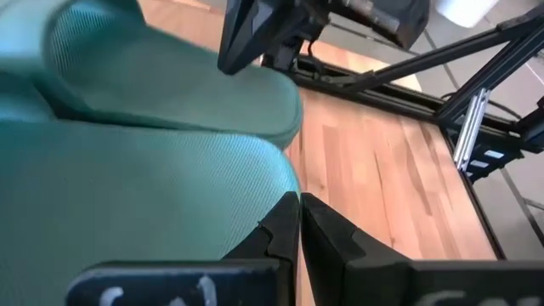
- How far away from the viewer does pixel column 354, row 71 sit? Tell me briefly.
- The depth at pixel column 354, row 71 is 54.5 centimetres.
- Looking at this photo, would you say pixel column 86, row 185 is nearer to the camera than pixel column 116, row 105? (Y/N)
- Y
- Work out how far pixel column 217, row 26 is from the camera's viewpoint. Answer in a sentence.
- Looking through the camera, pixel column 217, row 26 is about 53.6 centimetres away.
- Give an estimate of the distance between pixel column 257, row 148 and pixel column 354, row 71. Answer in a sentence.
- The distance from pixel column 257, row 148 to pixel column 354, row 71 is 45.2 centimetres.
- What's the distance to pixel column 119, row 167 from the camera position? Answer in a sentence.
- The distance from the camera to pixel column 119, row 167 comes out to 14.1 centimetres.
